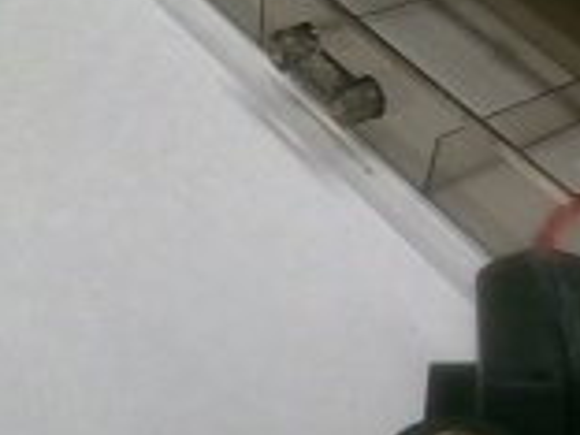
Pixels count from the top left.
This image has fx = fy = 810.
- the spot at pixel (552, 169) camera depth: 21.6 cm
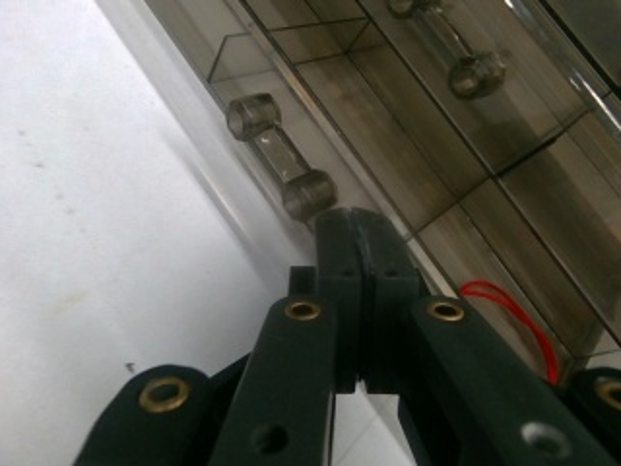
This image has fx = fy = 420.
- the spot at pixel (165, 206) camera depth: 10.6 cm
